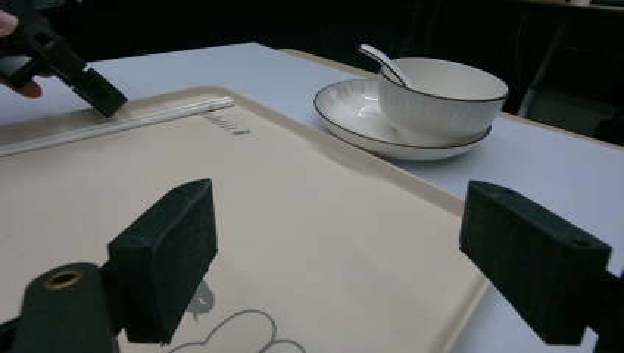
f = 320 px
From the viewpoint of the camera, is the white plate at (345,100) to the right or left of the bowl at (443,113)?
left
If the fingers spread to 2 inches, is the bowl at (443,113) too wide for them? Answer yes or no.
Yes.
